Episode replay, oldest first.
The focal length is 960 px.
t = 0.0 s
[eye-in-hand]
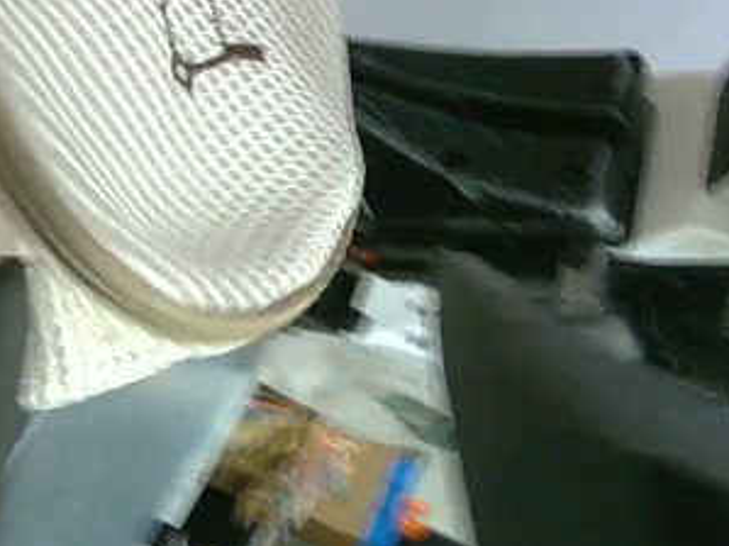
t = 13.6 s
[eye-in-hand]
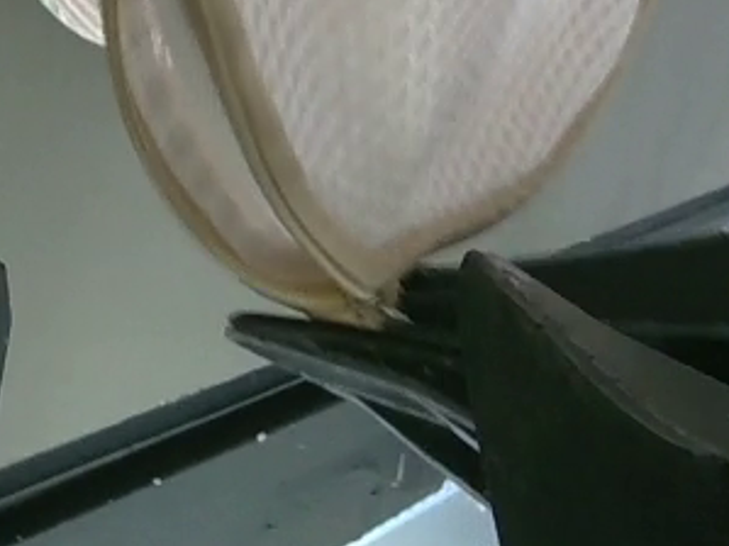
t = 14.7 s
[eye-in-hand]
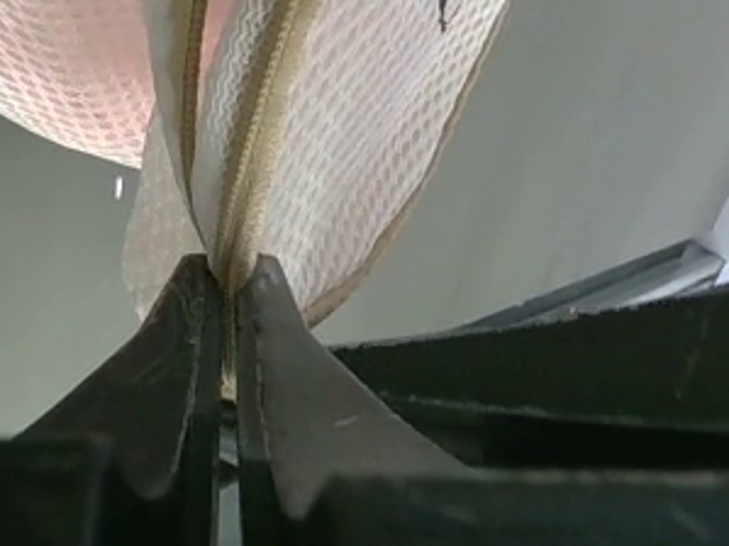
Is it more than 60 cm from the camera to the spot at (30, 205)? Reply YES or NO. NO.
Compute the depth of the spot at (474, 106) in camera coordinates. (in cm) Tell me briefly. About 40.5 cm from the camera.
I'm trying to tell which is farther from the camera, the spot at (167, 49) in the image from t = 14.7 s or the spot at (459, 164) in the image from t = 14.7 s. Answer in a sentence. That's the spot at (459, 164) in the image from t = 14.7 s.
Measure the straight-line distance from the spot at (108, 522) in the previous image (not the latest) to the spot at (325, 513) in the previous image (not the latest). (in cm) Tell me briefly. roughly 14.9 cm
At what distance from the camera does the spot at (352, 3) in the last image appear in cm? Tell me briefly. Close to 13.4 cm.
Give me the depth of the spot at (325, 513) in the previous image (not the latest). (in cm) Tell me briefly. 49.4 cm from the camera.
